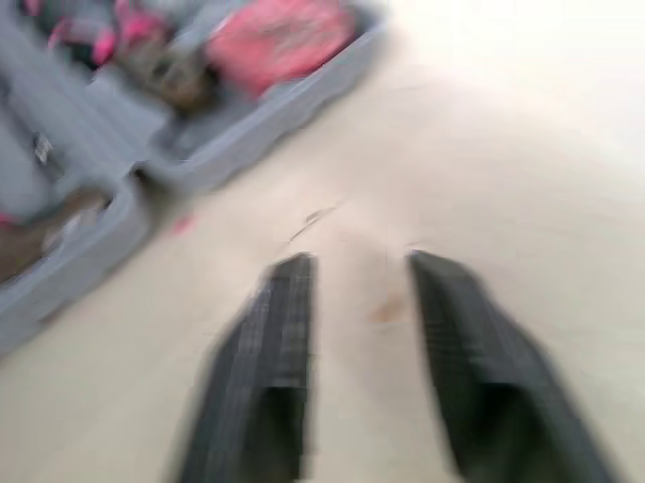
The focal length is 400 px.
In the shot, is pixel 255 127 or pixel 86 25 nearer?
pixel 255 127

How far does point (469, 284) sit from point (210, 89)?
135 millimetres

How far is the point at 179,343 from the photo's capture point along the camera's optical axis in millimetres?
135

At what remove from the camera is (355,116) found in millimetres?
168

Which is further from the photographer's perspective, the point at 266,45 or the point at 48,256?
the point at 266,45

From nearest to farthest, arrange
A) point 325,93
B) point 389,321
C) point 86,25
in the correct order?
point 389,321
point 325,93
point 86,25

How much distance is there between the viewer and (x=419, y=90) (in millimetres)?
170

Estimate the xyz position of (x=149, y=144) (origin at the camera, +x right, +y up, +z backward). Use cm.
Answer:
(-6.8, 3.8, -15.5)

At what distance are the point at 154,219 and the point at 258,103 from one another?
0.062 meters

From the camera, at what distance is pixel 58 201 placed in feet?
0.492

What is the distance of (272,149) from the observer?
0.543 ft

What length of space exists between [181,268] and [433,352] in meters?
0.102

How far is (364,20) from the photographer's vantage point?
162 mm

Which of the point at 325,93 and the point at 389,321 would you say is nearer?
the point at 389,321

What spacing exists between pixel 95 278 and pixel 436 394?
0.397 ft

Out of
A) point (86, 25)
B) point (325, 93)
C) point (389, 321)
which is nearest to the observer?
point (389, 321)

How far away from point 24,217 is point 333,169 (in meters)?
0.119

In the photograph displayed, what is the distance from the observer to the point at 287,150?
165 mm

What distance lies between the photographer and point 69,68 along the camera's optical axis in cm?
17.5

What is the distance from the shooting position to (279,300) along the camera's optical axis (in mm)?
74

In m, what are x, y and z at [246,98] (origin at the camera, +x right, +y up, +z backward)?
(-0.032, 0.059, -0.162)

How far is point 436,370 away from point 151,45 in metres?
0.174

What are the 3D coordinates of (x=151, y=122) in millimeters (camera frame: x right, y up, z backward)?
(-69, 48, -157)
